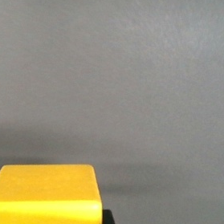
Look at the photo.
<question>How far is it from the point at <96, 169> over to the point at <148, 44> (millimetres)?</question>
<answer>about 110 millimeters</answer>
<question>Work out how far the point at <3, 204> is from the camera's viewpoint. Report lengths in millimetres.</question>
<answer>about 116 millimeters</answer>
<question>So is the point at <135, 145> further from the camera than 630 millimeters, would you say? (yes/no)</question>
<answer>no</answer>
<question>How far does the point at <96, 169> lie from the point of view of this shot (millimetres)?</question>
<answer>about 262 millimeters</answer>
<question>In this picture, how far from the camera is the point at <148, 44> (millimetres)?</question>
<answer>about 254 millimeters</answer>
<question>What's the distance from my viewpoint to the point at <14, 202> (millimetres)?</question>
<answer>about 117 millimeters</answer>
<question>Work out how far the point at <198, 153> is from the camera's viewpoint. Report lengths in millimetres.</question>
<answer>about 272 millimeters</answer>
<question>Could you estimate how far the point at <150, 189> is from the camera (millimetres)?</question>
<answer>about 270 millimeters</answer>
